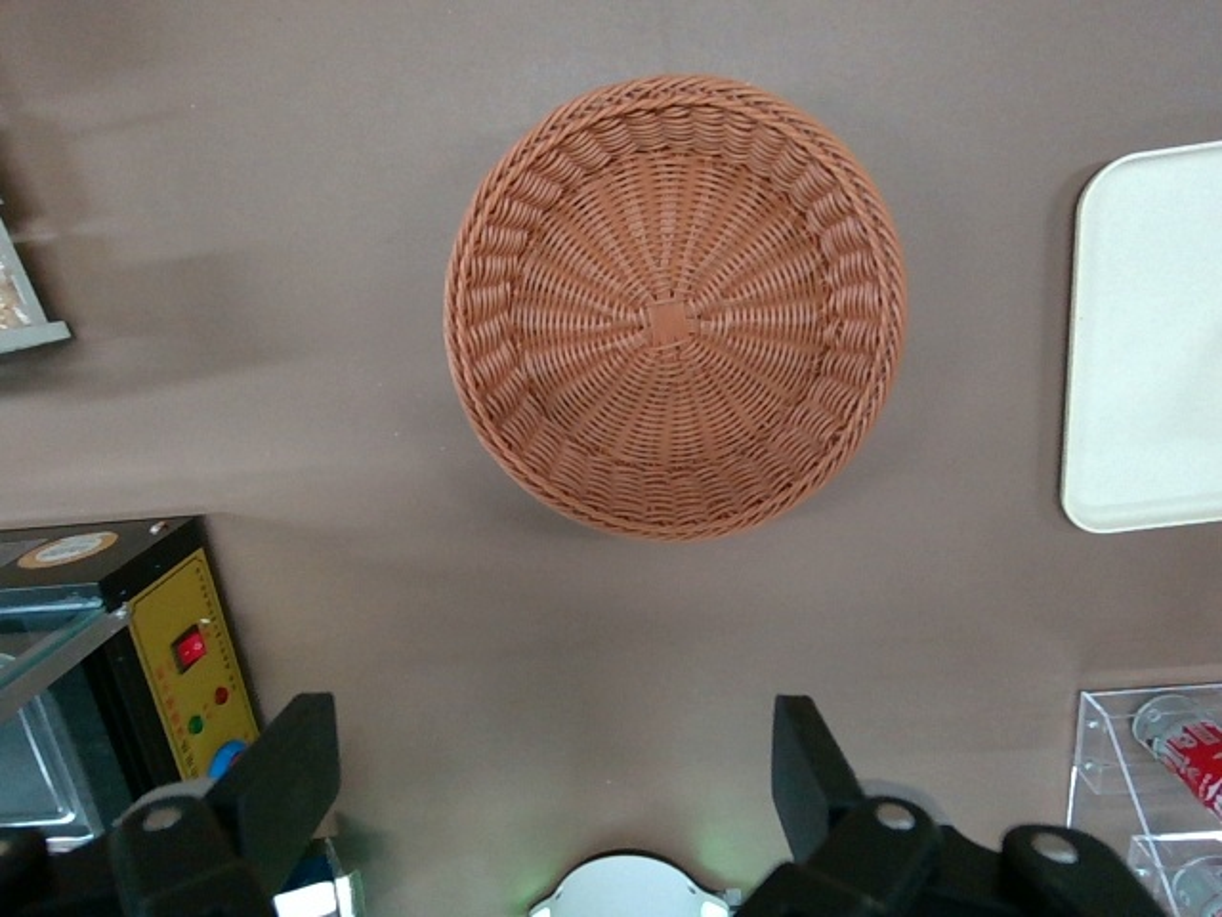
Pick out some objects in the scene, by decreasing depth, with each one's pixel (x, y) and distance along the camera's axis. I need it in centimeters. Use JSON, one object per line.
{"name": "clear acrylic box", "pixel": [1119, 793], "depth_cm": 63.4}
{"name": "white rectangular tray", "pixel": [1142, 432], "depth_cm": 53.6}
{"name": "round wicker basket", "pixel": [674, 310], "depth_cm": 50.8}
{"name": "black and yellow machine", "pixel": [121, 667], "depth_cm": 48.9}

